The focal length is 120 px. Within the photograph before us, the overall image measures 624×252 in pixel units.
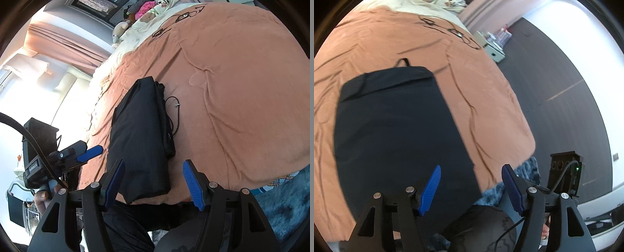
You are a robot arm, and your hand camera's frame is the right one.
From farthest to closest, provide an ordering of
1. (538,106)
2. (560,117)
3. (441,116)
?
(538,106) > (560,117) > (441,116)

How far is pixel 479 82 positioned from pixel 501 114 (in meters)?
0.162

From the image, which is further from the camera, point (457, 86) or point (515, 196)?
point (457, 86)

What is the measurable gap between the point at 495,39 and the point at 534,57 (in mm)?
558

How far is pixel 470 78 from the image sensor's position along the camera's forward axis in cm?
42.8

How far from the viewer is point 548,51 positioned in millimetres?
905

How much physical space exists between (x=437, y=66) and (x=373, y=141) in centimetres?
31.8

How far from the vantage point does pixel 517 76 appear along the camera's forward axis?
4.200ft

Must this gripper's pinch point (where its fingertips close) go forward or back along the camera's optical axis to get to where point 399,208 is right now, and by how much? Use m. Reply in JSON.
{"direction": "back", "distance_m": 0.080}

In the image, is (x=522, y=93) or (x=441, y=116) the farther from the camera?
(x=522, y=93)

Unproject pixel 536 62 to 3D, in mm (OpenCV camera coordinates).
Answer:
(786, -860, 1063)

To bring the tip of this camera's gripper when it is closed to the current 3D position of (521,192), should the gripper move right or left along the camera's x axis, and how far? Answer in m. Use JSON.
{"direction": "right", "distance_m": 0.035}

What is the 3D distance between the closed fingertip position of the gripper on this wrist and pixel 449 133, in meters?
0.129

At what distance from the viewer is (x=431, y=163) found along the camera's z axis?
0.642ft

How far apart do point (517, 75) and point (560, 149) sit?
102.9cm

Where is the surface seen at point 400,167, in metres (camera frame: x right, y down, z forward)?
(-0.109, 0.051, 0.158)

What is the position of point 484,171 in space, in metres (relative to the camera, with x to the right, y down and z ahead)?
(0.038, 0.096, 0.295)

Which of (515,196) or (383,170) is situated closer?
(515,196)

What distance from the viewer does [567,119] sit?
3.072 ft

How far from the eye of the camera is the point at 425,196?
0.230 ft

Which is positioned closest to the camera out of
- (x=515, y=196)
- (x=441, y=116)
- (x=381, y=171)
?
(x=515, y=196)

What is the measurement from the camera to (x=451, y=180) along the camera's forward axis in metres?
0.209

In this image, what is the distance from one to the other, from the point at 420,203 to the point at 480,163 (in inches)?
9.67

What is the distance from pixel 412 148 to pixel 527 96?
1396mm

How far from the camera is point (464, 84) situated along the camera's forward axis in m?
0.386

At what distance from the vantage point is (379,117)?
15.7cm

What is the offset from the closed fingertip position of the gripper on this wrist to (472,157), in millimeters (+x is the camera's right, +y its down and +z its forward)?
(7, 21, 159)
